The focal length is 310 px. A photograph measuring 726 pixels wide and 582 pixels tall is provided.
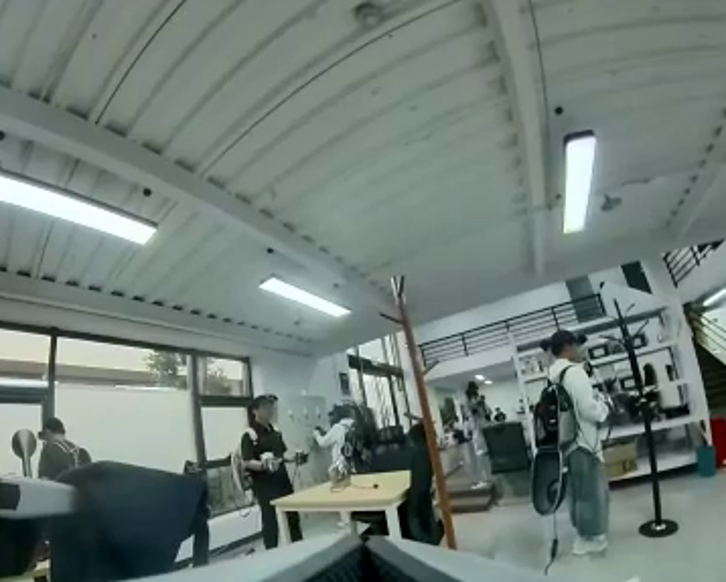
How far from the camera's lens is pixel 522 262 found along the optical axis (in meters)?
3.735

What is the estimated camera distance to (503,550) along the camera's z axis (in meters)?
1.651

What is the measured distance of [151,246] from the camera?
2.374m

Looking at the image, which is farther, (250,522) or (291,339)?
(291,339)

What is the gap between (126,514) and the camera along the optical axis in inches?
6.06

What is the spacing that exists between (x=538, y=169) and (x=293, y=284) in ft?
7.012

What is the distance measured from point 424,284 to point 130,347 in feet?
12.062

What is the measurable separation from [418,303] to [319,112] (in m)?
3.154

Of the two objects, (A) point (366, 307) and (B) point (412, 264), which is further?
(A) point (366, 307)

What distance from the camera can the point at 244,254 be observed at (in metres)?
2.800

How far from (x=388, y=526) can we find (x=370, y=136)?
235.0cm

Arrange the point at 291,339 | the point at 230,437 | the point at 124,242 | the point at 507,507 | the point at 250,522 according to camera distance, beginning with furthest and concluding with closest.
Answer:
1. the point at 291,339
2. the point at 230,437
3. the point at 250,522
4. the point at 507,507
5. the point at 124,242

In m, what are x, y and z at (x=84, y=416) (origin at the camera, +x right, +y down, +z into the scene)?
(-2.935, 1.077, 2.359)

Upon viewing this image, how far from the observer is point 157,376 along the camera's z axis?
319.3cm

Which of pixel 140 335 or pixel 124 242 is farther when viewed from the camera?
pixel 140 335

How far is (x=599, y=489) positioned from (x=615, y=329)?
90.11 inches

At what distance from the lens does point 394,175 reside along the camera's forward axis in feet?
7.572

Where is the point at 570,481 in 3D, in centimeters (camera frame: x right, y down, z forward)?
(138.3, 114.6, 148.6)

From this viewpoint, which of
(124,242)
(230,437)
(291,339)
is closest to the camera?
(124,242)

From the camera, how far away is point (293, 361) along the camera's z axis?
15.961ft

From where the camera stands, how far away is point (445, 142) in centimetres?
209.4

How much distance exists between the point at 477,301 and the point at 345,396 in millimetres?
2840

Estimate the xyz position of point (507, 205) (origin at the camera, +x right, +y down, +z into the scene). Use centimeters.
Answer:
(130.4, -83.1, 275.6)
